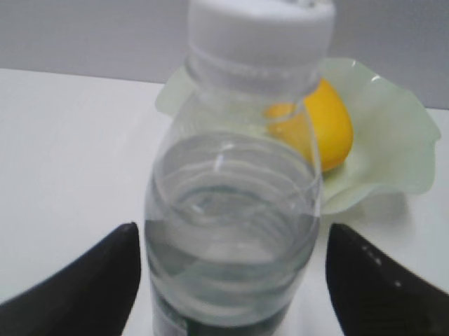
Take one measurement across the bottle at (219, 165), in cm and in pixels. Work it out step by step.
Physical size ≈ 13.2 cm
Endpoints: (155, 161), (320, 173)
Size in the image = √((320 - 155)² + (173 - 161)²) = 165 px
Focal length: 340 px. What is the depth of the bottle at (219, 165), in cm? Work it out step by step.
Depth = focal length · physical size / size in the image = 340 · 13.2 / 165 = 27.2 cm
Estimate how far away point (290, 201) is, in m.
0.25
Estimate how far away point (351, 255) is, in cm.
9.7
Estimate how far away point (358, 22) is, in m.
0.32
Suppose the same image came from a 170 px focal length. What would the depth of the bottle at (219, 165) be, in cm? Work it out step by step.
Depth = focal length · physical size / size in the image = 170 · 13.2 / 165 = 13.6 cm
